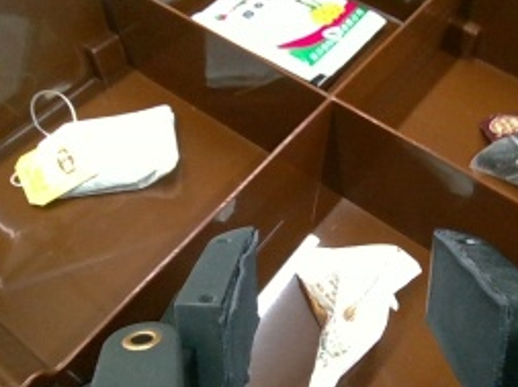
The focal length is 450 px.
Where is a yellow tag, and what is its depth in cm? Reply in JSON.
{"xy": [50, 173], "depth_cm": 18.1}
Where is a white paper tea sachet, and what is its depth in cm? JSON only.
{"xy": [107, 154], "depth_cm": 18.6}
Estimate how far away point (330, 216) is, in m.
0.187
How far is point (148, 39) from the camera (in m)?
0.196
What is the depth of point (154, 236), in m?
0.177
